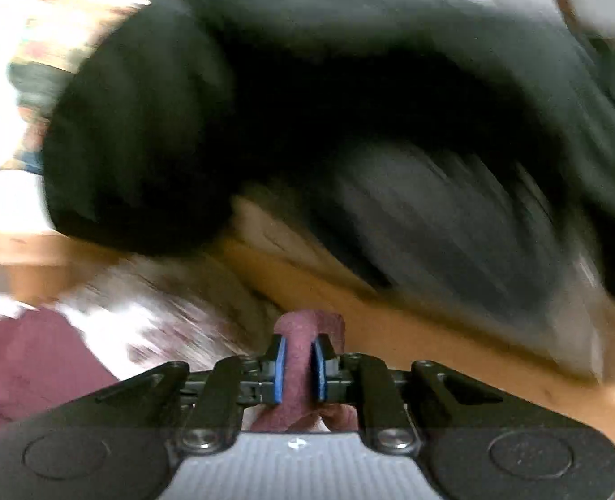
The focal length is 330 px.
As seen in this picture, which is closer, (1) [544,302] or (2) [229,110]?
(1) [544,302]

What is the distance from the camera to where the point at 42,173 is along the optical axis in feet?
0.749

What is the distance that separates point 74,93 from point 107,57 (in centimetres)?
4.2

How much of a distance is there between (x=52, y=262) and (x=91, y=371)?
9.40 inches

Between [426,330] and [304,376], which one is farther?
[426,330]

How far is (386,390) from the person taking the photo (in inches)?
2.97

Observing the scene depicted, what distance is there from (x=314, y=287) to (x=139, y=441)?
314 millimetres

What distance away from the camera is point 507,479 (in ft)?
0.123

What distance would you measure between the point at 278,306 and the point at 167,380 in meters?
0.332

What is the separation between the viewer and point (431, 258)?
0.198 metres

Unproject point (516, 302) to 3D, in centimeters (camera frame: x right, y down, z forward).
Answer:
(12.5, 3.0, 16.9)

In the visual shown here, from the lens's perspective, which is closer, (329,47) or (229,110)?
(329,47)

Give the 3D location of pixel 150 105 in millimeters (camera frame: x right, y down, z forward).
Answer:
(-116, -109, 211)

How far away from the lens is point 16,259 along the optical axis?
35.7 centimetres

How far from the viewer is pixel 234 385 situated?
7.7 cm

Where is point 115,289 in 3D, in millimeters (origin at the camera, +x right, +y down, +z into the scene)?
(-234, 47, 357)

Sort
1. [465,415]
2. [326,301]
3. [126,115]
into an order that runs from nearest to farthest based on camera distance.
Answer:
[465,415] < [126,115] < [326,301]

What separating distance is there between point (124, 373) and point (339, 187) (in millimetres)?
257

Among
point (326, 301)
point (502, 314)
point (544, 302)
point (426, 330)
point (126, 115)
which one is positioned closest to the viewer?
point (544, 302)

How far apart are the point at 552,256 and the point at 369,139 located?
126 millimetres

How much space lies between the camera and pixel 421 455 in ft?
0.165

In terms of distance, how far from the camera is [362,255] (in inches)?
9.48

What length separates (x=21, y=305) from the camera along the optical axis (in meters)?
0.358
